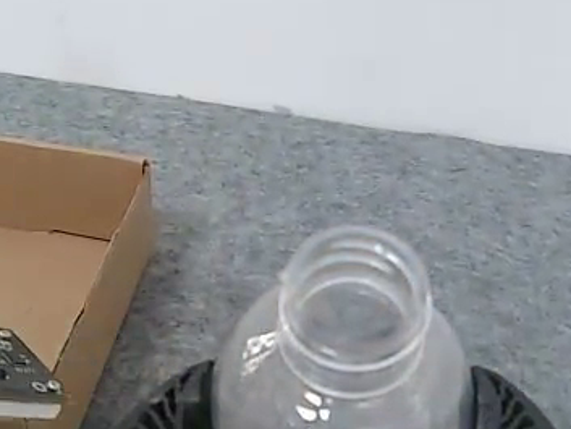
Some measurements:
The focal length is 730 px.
Estimate the depth separation of pixel <332, 97> relative to pixel <68, 428>.
[A] 222mm
[B] 103mm
A
Using depth, how far is pixel <355, 201> from pixel <198, 216>?
[A] 94mm
[B] 46mm
A
does pixel <376, 123> sit closer to the lens than pixel <397, 355> does
[A] Yes
[B] No
B
